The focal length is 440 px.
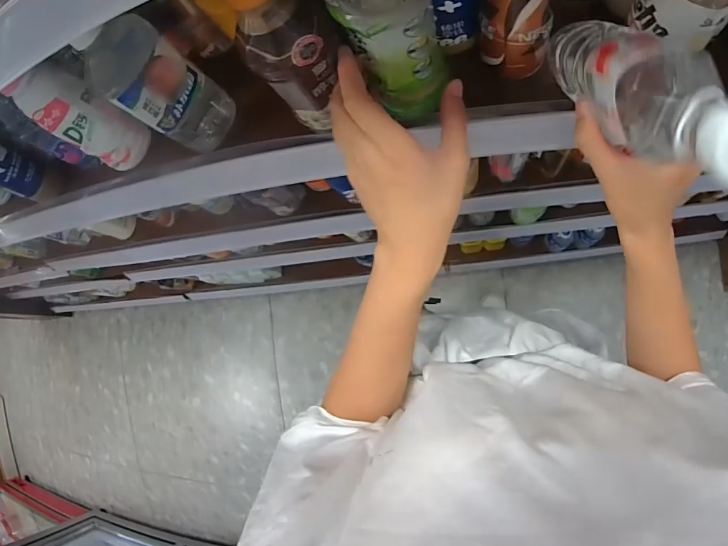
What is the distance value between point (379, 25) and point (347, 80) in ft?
0.147

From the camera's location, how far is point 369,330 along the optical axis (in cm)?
34.8

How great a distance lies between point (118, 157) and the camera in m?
0.393

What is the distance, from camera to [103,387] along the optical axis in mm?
1914

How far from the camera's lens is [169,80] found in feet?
0.962

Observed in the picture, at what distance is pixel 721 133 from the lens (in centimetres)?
12.4

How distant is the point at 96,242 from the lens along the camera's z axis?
862 millimetres

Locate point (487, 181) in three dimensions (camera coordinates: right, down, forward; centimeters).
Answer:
(18.4, -13.7, 63.2)

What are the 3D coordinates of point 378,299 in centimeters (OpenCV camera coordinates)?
(1.0, 2.0, 33.1)

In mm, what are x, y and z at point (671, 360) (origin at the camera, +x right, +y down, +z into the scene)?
(255, 82, 302)

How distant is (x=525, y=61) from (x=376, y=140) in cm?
15.1

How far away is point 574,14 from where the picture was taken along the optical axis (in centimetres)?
32.5

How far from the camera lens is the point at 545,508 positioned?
19.9 cm

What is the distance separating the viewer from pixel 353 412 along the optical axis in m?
0.379
